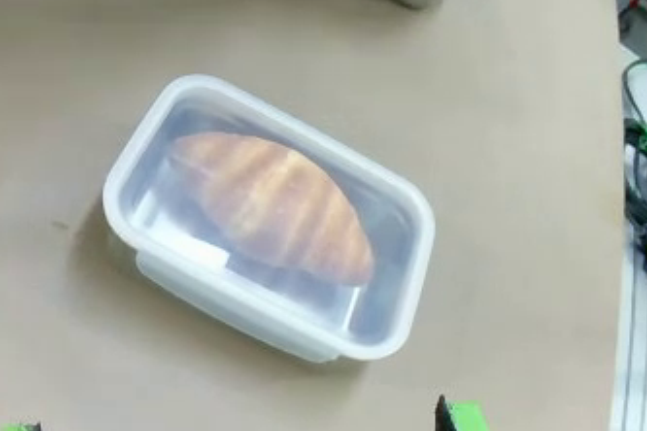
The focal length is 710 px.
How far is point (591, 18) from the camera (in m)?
0.77
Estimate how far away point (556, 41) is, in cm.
70.9
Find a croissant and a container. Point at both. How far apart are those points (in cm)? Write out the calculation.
Croissant: pixel (261, 193), depth ≈ 42.2 cm
Container: pixel (317, 315), depth ≈ 41.4 cm
Difference in the image plane ≈ 8.0 cm
Depth difference = 42.2 − 41.4 = 0.8 cm
Straight-line distance = √(difference in the image plane² + depth difference²) = √(8.0² + 0.8²) = 8.0 cm
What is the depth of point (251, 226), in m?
0.42
